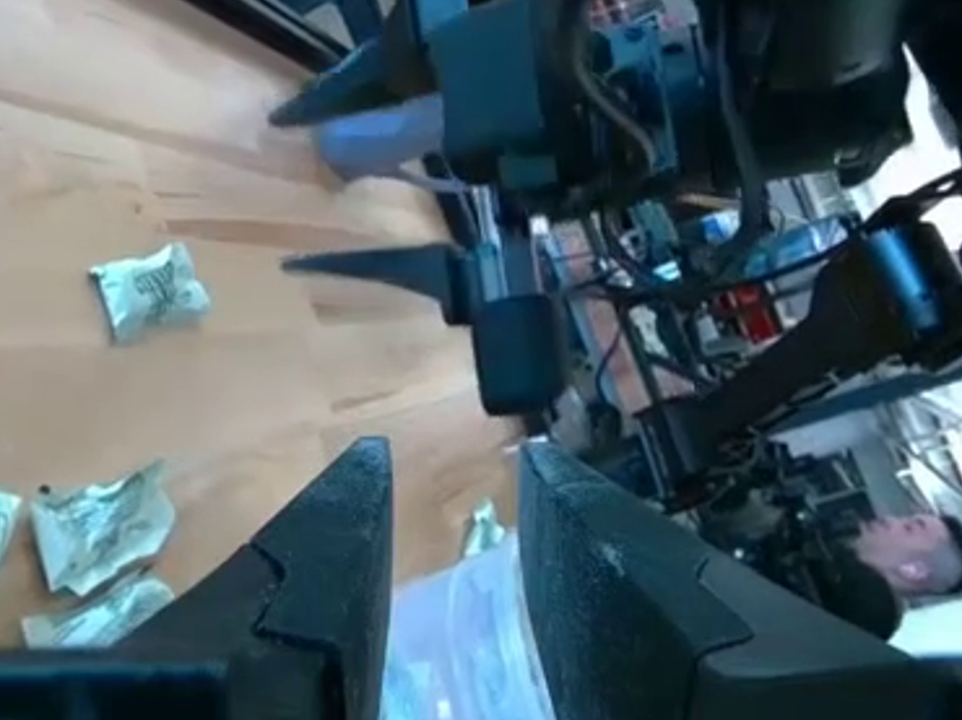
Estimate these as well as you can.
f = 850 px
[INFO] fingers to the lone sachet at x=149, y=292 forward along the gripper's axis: 0.20 m
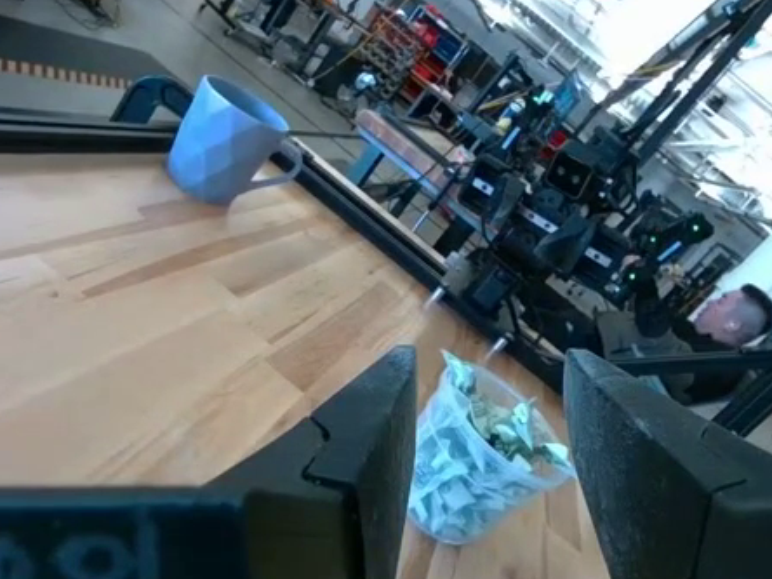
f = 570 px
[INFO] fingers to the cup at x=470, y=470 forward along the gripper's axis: 0.18 m
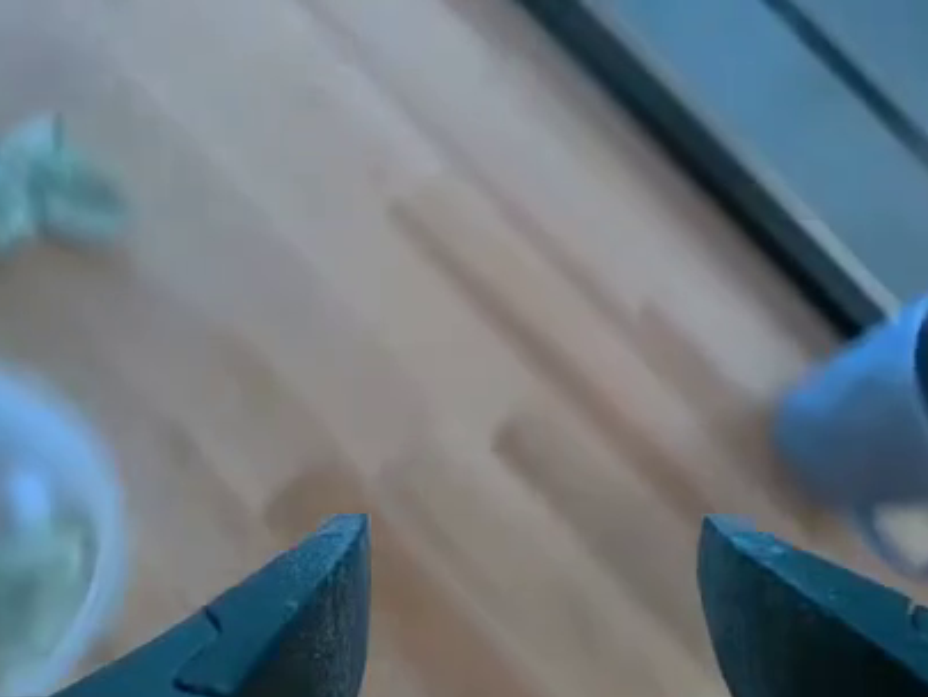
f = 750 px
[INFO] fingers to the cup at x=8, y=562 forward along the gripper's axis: 0.14 m
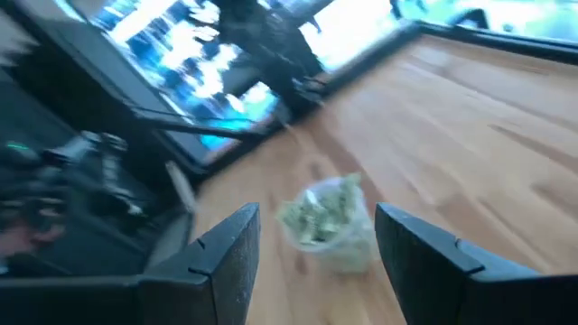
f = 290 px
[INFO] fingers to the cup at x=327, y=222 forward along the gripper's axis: 0.20 m
